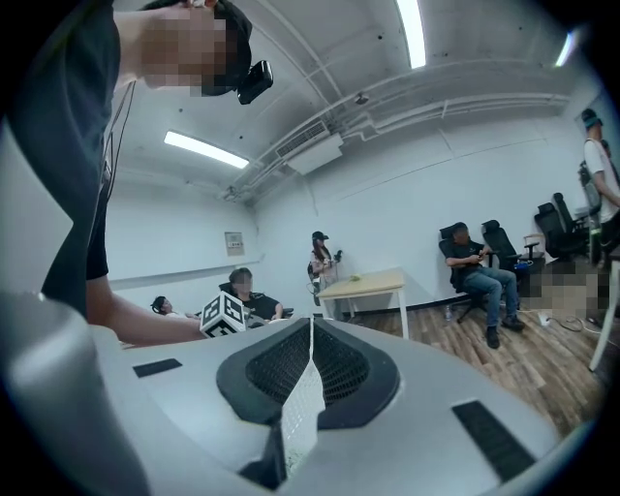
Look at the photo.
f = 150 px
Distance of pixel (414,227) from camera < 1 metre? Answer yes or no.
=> no
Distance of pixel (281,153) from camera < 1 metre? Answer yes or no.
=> no
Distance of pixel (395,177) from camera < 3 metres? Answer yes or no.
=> yes
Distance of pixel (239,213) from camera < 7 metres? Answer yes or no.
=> yes
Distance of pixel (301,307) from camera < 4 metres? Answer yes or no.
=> yes
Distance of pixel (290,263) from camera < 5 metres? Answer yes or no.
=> yes
